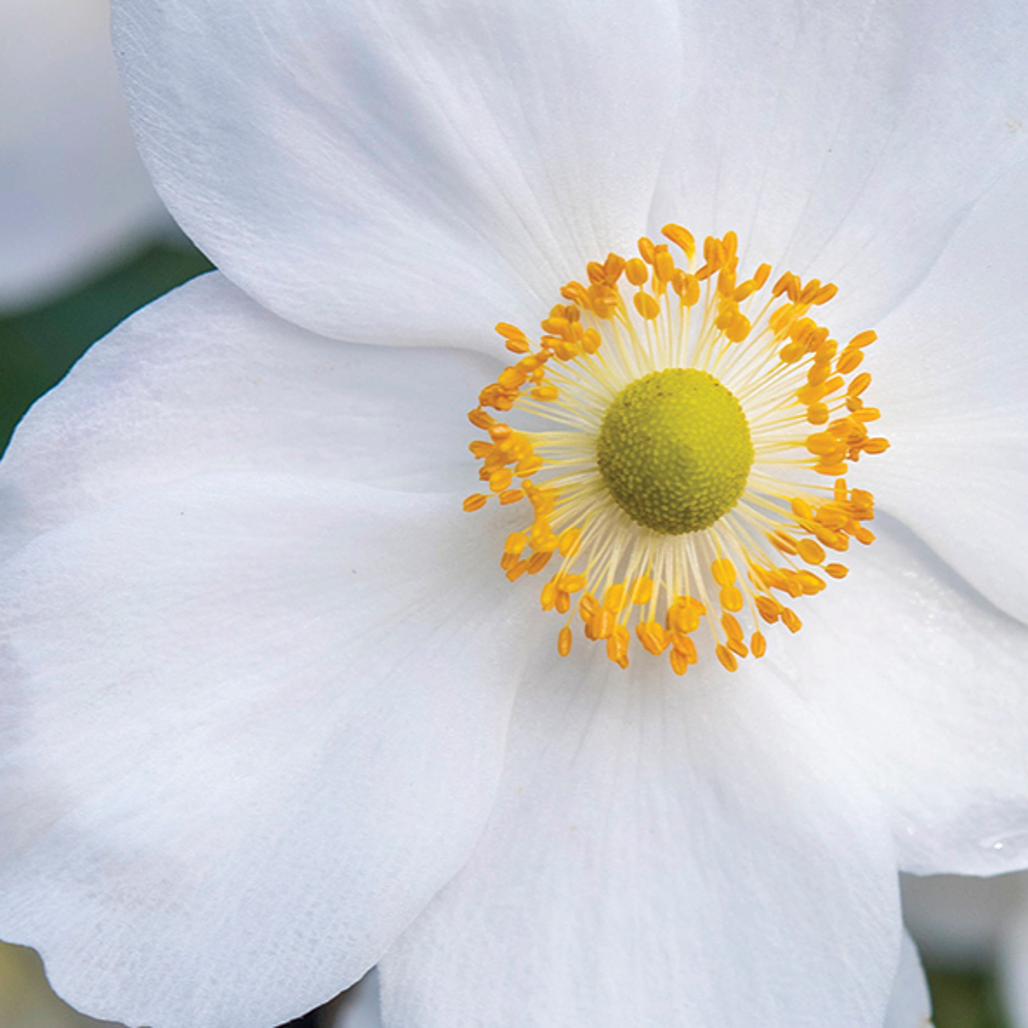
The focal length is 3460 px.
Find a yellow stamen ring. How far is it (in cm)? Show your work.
Location: (679, 450)
Edge pixels: (626, 665), (728, 233)
Size in the image = sqrt((728 - 626)**2 + (665 - 233)**2) = 444 px
Actual size ~ 2.1 cm
Depth = focal length * actual size / size in the image = 3460 * 2.1 / 444 = 16.4 cm
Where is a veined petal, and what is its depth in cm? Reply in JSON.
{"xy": [396, 30], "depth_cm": 15.7}
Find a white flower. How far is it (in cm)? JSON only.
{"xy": [636, 237], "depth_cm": 16.6}
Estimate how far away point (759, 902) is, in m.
0.158
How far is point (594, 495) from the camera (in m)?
0.169
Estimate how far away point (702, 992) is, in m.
0.156
